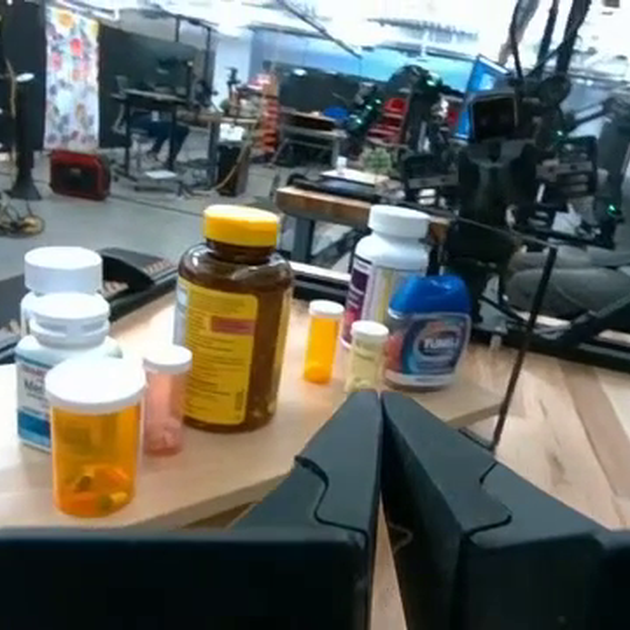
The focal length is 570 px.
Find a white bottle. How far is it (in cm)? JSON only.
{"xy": [70, 326], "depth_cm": 29.9}
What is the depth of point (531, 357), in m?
0.718
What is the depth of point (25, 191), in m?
4.287
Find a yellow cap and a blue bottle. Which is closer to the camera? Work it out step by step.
Yellow cap: pixel (240, 226), depth ~ 34.0 cm
Blue bottle: pixel (427, 314), depth ~ 44.6 cm
Comparison: 34.0 < 44.6
Answer: yellow cap
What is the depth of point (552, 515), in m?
0.061
